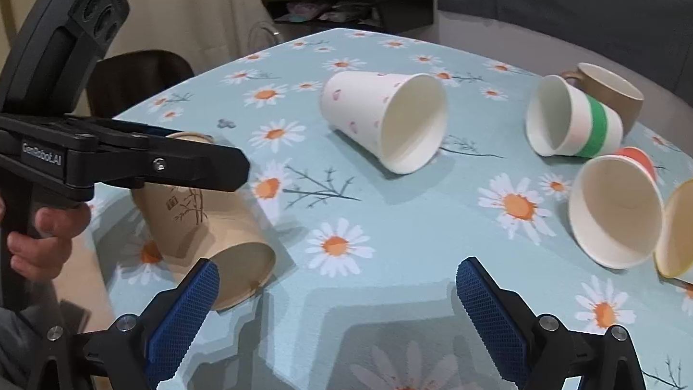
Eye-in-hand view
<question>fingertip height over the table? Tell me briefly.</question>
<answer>I'd estimate 3.1 cm.</answer>
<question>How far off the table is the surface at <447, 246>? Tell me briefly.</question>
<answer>It's 0.0 cm up.</answer>
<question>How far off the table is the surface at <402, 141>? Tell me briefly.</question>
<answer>It's 1.6 cm up.</answer>
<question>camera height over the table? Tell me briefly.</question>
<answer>It's 14.2 cm up.</answer>
